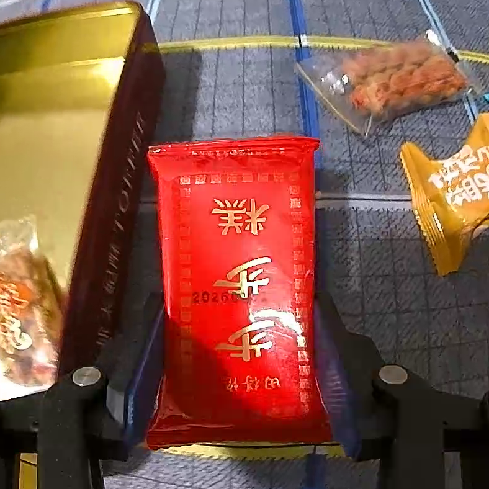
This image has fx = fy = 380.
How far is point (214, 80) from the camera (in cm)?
21.5
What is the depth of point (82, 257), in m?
0.13
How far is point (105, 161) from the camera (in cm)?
14.3
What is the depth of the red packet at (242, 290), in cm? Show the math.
Actual size ≈ 4.1 cm
Edges: (164, 293), (313, 288)
Size in pixels = sqrt((313 - 164)^2 + (293 - 288)^2) = 149 px
Depth = focal length * actual size / size in pixels = 380 * 4.1 / 149 = 10.5 cm
